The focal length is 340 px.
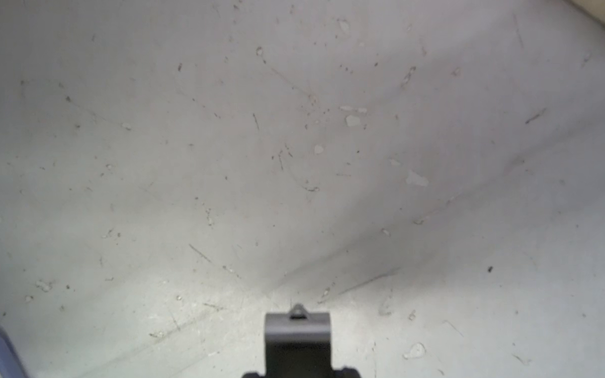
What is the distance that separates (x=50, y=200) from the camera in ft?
0.494

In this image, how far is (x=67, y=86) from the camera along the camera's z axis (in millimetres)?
146

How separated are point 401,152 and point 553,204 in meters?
0.068

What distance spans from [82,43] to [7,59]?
0.035m

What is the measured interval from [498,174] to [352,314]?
0.085 m

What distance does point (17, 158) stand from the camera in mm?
150

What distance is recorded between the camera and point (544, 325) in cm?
14.9

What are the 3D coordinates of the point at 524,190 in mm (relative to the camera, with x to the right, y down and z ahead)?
(94, 1, 145)

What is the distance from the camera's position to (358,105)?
0.144 metres

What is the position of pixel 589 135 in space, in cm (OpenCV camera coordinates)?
(11.9, -2.0, 14.2)

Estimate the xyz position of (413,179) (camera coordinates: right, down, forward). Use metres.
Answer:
(0.047, -0.004, 0.146)

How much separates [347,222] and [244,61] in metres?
0.078

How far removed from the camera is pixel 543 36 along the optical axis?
13.9cm

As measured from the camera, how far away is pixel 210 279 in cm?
15.2

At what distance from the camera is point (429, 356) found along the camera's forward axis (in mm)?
152

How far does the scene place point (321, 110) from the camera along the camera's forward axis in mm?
144

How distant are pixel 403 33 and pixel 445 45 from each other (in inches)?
0.71

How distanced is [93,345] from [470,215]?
18.0 centimetres
